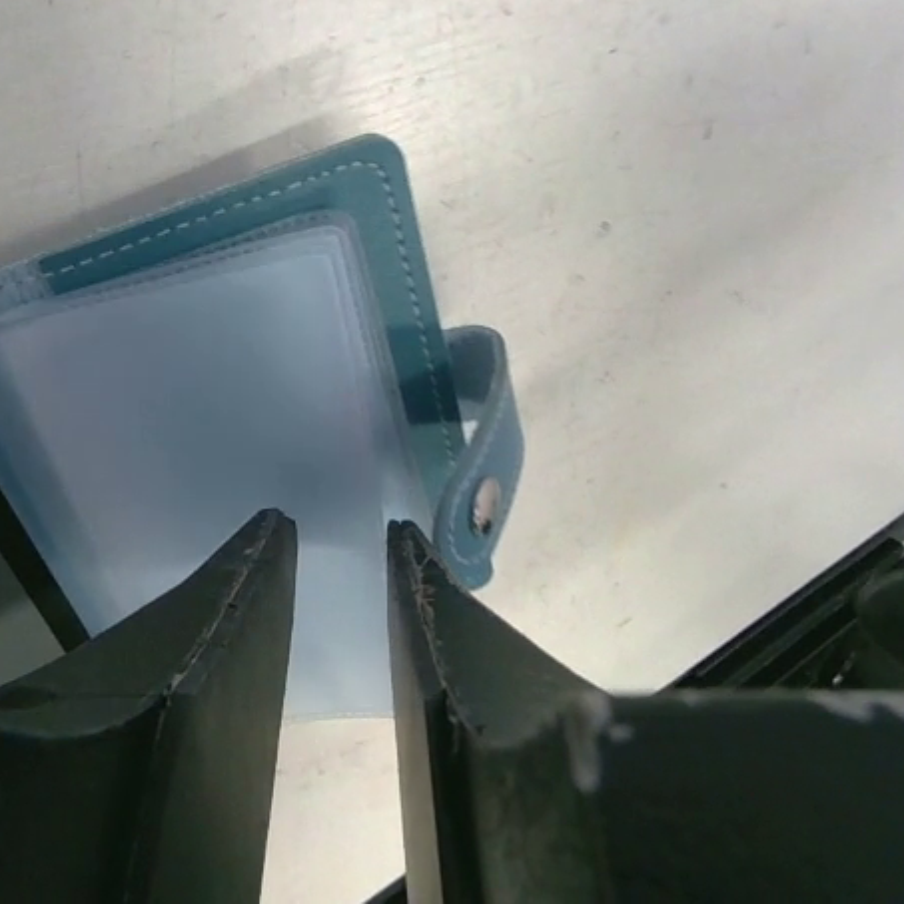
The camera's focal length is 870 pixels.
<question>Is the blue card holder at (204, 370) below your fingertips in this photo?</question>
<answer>no</answer>
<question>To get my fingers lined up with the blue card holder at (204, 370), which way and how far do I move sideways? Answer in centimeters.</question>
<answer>left 2.1</answer>
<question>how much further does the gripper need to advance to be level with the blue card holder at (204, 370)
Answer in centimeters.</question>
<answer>1.5</answer>
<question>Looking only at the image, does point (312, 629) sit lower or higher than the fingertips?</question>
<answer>lower</answer>
